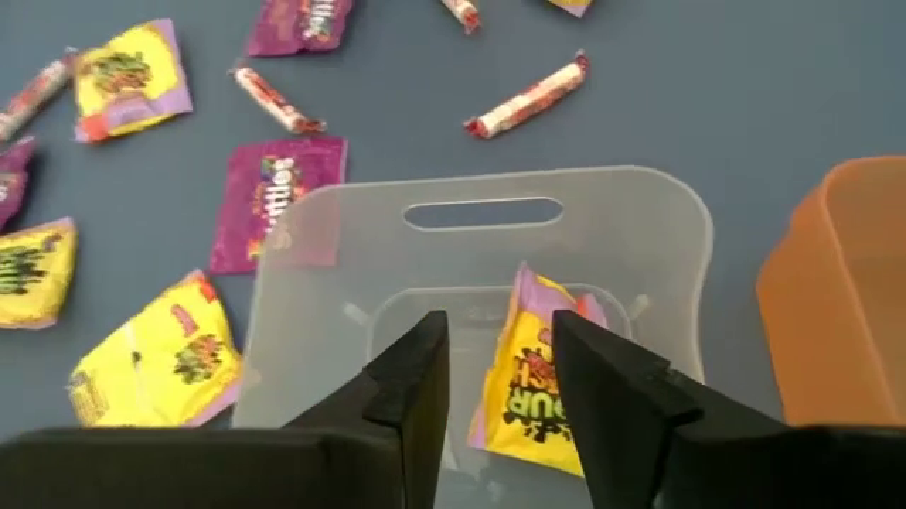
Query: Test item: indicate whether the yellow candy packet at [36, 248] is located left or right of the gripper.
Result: Going by the photo, left.
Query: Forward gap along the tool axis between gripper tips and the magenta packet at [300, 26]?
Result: The magenta packet at [300, 26]: 24.0 cm.
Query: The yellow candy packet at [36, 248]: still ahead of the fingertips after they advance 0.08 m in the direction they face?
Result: yes
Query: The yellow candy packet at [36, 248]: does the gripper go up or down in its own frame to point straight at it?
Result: Move the gripper down.
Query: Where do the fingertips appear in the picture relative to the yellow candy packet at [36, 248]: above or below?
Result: The fingertips appear below the yellow candy packet at [36, 248] in the picture.
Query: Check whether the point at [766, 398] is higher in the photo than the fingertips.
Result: No.
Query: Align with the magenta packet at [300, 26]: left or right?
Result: Looks like left.
